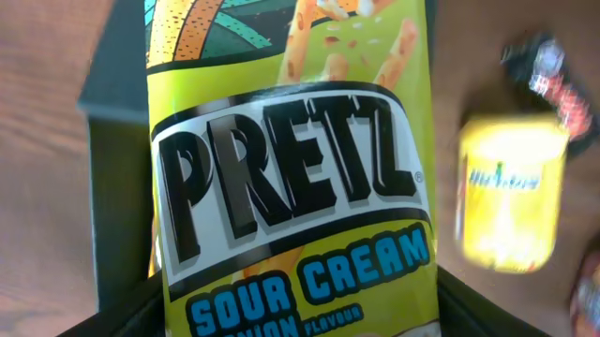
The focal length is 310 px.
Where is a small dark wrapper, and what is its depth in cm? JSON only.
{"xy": [534, 60], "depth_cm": 19.5}
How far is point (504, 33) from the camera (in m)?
0.207
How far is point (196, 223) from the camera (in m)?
0.064
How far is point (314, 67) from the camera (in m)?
0.070
